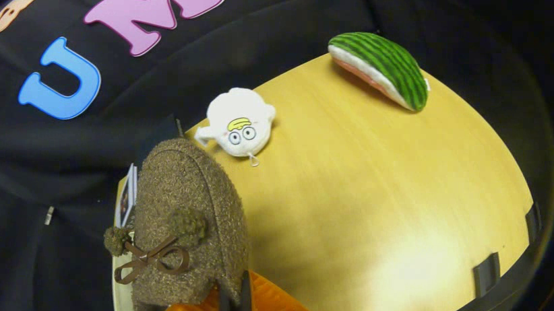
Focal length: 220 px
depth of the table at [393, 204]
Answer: The table at [393, 204] sits 13.4 inches from the camera.
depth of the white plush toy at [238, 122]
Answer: The white plush toy at [238, 122] sits 18.6 inches from the camera.
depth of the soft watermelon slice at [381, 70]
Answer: The soft watermelon slice at [381, 70] sits 14.7 inches from the camera.
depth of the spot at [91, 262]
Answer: The spot at [91, 262] sits 26.0 inches from the camera.
